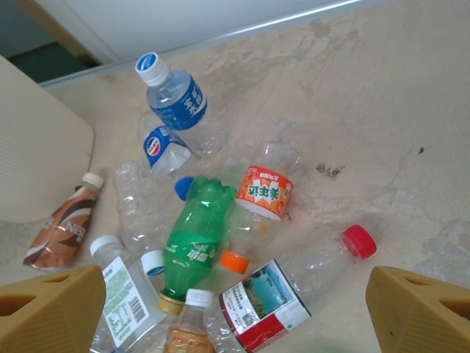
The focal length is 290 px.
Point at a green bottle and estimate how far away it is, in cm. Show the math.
Pixel: (196, 235)
Endpoints: (167, 313), (217, 179)
Apparent size = sqrt((217 - 167)^2 + (313 - 179)^2) = 143 px
True size: about 16.0 cm
Distance from the camera = focal length * true size / apparent size = 290 * 16.0 / 143 = 32.4 cm
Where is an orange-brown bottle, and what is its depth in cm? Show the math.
Pixel: (54, 248)
Endpoints: (42, 269), (96, 175)
Apparent size = sqrt((96 - 42)^2 + (269 - 175)^2) = 108 px
True size: about 15.9 cm
Distance from the camera = focal length * true size / apparent size = 290 * 15.9 / 108 = 42.7 cm
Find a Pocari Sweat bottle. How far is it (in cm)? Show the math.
Pixel: (177, 99)
Endpoints: (160, 117), (200, 89)
Apparent size = sqrt((200 - 160)^2 + (117 - 89)^2) = 49 px
True size: about 5.9 cm
Distance from the camera = focal length * true size / apparent size = 290 * 5.9 / 49 = 34.9 cm
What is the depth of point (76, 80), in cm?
71.1
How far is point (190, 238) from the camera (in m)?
0.323
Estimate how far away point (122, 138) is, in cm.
53.8
